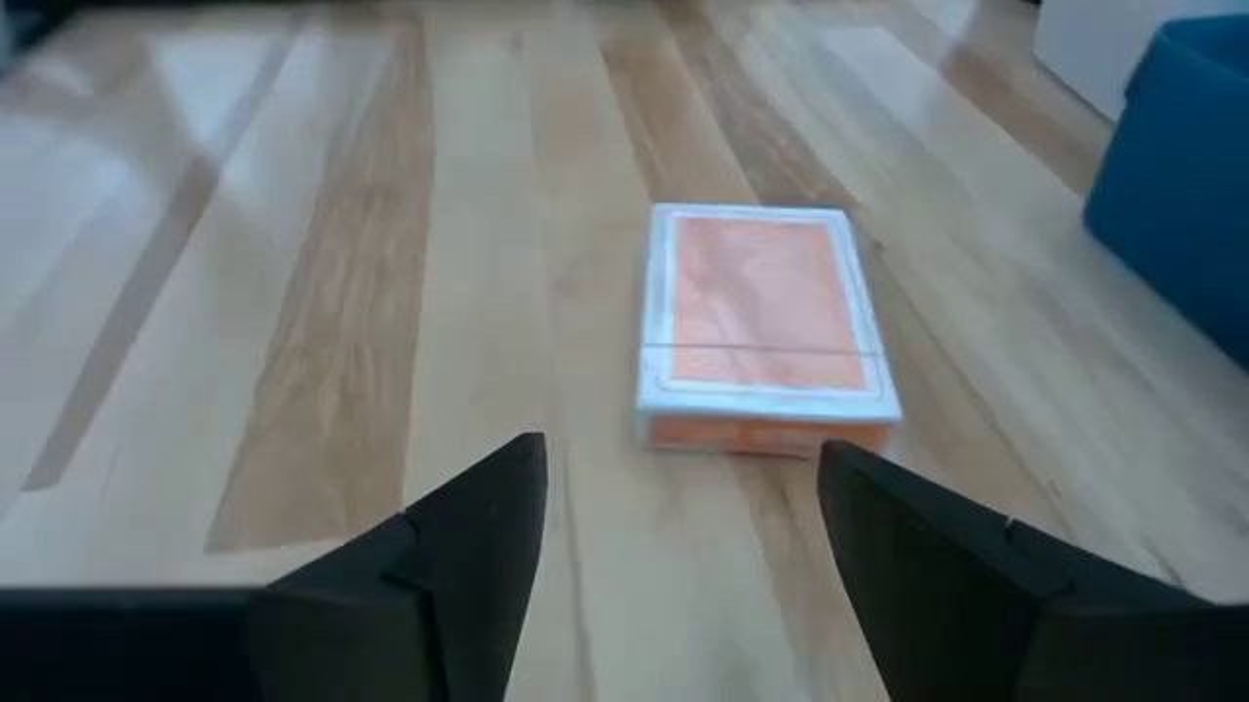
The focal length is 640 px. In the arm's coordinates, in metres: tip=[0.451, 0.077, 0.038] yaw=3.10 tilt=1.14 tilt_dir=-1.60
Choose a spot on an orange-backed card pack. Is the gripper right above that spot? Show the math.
Orange-backed card pack: at (765, 381)
Spot straight below the gripper: (673, 592)
Error right in the picture ≈ 0.026 m
Error up in the picture ≈ 0.048 m
Picture right, in the arm's axes = (cos(yaw), sin(yaw)) = (cos(3.10), sin(3.10)) = (-0.999, 0.042)
Picture up, in the arm's axes = (-sin(yaw), cos(yaw)) = (-0.042, -0.999)
Move = error right × picture right + error up × picture up = 0.026 × (-0.999, 0.042) + 0.048 × (-0.042, -0.999) = (-0.028, -0.047) m
New position = tip + move = (0.451, 0.077) + (-0.028, -0.047) = (0.423, 0.030) m
Distance to move = √((-0.028)² + (-0.047)²) = 0.055 m
Lined up (within 0.02 m)? 0.055 ≥ 0.02, so no
